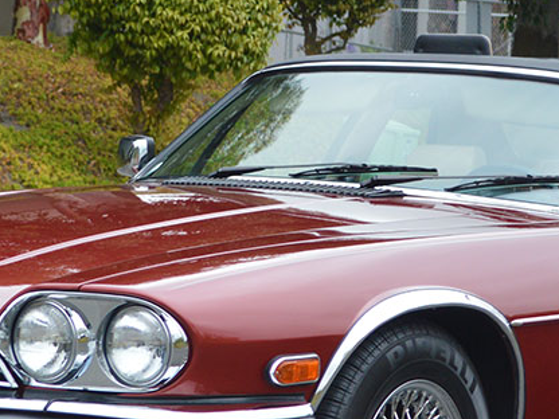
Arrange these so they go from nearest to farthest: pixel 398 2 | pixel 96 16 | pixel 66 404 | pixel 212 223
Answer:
pixel 66 404 → pixel 212 223 → pixel 96 16 → pixel 398 2

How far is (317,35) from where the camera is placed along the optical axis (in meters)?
26.5

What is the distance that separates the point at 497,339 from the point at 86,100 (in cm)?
1565

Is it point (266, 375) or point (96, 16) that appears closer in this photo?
point (266, 375)

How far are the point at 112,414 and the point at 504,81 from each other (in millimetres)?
2176

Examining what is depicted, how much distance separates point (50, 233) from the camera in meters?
4.98

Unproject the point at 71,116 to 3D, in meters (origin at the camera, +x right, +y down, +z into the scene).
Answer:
(-2.13, -0.96, 19.84)

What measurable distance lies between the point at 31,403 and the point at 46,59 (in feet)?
56.5

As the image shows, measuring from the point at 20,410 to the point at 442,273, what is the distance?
1187 mm

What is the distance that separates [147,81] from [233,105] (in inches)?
504

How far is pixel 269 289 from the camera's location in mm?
4497

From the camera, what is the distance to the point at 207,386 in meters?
4.35

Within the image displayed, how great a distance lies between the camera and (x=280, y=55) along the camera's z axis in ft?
95.1

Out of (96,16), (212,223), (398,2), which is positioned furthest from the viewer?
(398,2)

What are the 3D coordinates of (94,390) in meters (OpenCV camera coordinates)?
(-0.42, 0.41, 4.33)

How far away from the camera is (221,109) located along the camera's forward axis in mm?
6412

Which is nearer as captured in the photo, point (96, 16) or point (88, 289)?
point (88, 289)

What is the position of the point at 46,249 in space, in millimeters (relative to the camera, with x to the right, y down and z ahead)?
(-573, 98, 4747)

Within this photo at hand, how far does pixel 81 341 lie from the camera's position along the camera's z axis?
14.3 feet

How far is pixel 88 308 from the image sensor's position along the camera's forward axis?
14.3ft

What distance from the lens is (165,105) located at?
19.1m

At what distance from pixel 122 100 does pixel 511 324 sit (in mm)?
15562

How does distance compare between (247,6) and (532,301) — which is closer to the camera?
(532,301)
